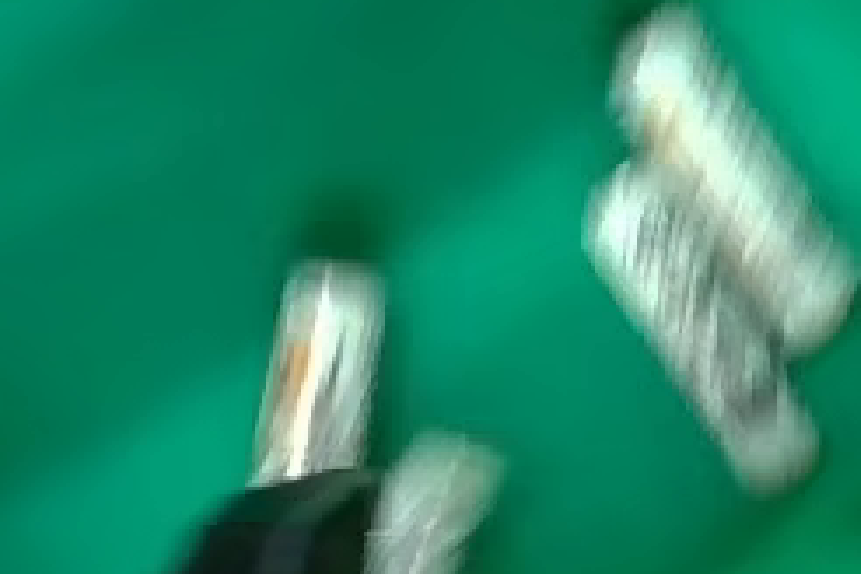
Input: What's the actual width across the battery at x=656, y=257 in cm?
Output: 1.6 cm
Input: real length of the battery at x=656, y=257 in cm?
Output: 5.6 cm
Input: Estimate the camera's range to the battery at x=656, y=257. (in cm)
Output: 21.4 cm
